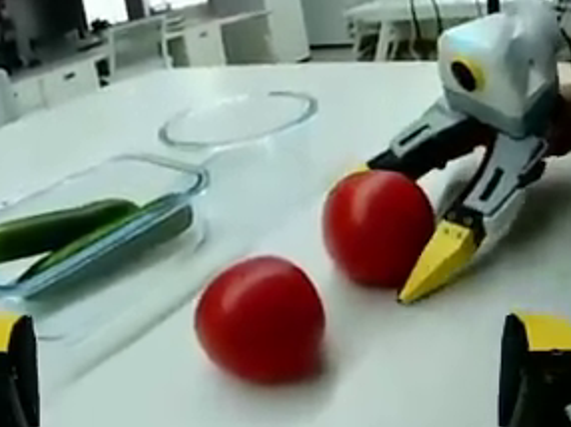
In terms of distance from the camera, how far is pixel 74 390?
217mm

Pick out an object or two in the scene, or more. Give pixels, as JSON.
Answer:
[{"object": "round clear glass bowl", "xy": [240, 120]}]

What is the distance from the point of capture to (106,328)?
0.266m

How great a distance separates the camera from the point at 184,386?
0.219m

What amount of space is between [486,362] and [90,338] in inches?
9.43

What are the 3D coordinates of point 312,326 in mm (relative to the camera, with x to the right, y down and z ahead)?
(13, 56, 203)

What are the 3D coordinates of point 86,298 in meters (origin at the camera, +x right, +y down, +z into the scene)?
(-0.148, 0.071, 0.295)

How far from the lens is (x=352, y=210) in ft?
0.818

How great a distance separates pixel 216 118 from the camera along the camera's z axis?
1.624ft

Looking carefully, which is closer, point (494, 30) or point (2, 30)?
point (494, 30)

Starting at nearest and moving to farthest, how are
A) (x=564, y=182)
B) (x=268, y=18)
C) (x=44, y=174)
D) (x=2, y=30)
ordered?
1. (x=564, y=182)
2. (x=44, y=174)
3. (x=2, y=30)
4. (x=268, y=18)

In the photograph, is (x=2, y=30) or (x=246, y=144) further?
(x=2, y=30)

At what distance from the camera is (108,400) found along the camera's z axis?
0.211 meters

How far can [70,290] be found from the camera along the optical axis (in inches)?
11.93

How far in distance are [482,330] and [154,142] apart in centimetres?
52.6

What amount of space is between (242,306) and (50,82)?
2539mm

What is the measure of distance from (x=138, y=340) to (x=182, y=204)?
0.100m

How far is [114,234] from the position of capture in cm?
25.8
